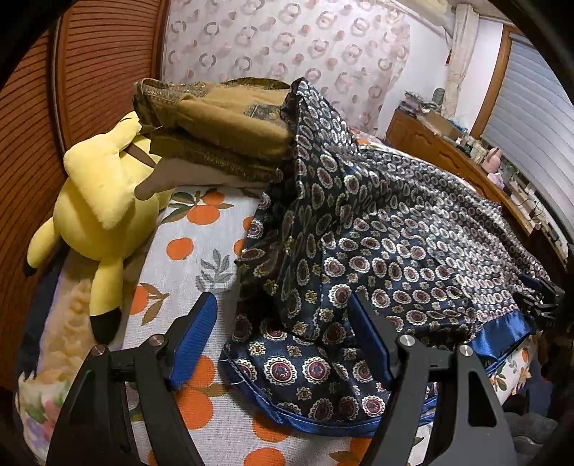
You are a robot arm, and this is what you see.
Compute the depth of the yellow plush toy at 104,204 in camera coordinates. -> Looks like 0.24m.
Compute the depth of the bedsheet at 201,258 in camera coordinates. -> Looks like 0.14m.
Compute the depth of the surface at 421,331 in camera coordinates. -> Looks like 0.11m.
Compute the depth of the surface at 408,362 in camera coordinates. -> Looks like 0.05m.
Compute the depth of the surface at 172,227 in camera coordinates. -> Looks like 0.15m.
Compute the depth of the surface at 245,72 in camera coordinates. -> Looks like 1.50m.
